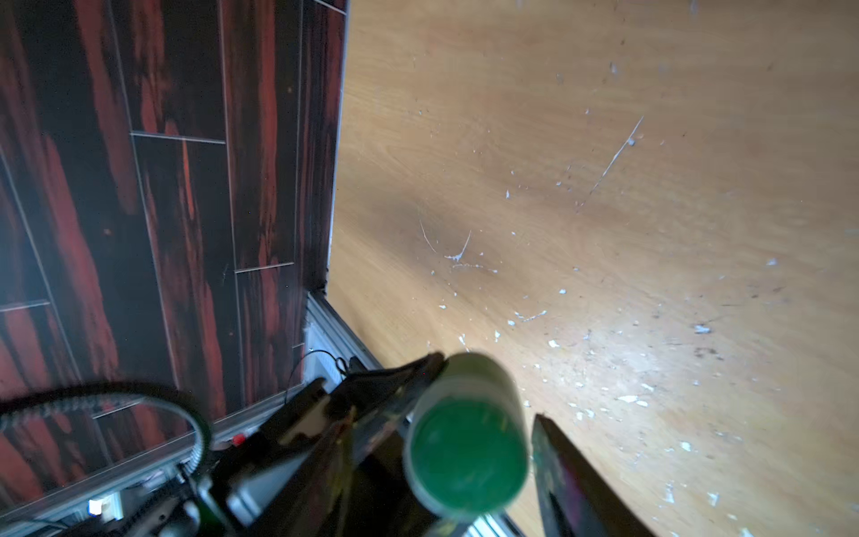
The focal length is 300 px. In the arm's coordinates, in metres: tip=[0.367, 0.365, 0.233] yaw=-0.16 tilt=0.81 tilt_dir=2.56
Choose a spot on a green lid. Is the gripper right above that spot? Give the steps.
Green lid: pixel (457, 422)
Spot straight below the gripper: (436, 437)
Offset right in the image ~ 0.011 m
Offset up in the image ~ 0.013 m
Image right, in the arm's axes = (cos(yaw), sin(yaw)) = (cos(-0.16), sin(-0.16)) = (0.987, -0.159)
Image up, in the arm's axes = (-sin(yaw), cos(yaw)) = (0.159, 0.987)
Move = offset right * image right + offset up * image up = 0.011 * (0.987, -0.159) + 0.013 * (0.159, 0.987) = (0.013, 0.011) m
New position = tip + move = (0.367, 0.365) + (0.013, 0.011) = (0.380, 0.376) m
Distance to move = sqrt(0.013**2 + 0.011**2) = 0.017 m
Lined up (within 0.02 m)? 0.017 < 0.02, so yes
